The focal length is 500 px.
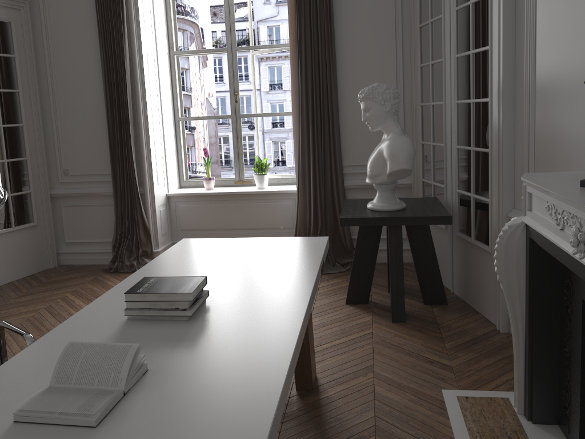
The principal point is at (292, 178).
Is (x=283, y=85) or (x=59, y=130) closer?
(x=59, y=130)

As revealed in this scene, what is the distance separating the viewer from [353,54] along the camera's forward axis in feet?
15.5

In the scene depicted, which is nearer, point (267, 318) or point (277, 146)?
point (267, 318)

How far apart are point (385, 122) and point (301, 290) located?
1.87m

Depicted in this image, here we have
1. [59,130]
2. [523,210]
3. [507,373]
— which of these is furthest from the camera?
[59,130]

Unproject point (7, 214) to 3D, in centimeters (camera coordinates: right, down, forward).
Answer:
(-275, 34, 486)

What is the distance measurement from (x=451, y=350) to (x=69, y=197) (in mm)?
4108

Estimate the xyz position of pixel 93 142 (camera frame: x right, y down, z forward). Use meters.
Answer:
(-2.06, -0.38, 5.22)

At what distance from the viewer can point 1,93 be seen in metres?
4.80

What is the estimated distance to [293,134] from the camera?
4.81 meters

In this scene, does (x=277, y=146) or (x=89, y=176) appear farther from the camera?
(x=277, y=146)

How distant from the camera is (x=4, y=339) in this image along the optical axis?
1.97 meters

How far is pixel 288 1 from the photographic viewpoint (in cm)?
475

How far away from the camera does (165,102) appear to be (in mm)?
5526

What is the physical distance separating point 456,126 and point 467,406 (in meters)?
2.02

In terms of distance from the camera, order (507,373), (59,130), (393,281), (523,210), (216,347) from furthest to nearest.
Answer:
1. (59,130)
2. (393,281)
3. (507,373)
4. (523,210)
5. (216,347)

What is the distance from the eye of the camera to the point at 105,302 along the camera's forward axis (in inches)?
81.5

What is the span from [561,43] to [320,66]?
2.35 metres

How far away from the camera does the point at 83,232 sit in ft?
17.6

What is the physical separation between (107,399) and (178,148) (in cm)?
467

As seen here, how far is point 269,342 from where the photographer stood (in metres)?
1.63

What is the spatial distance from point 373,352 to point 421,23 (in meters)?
2.74

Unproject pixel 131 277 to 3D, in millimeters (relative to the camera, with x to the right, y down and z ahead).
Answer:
(-762, 467, 2383)
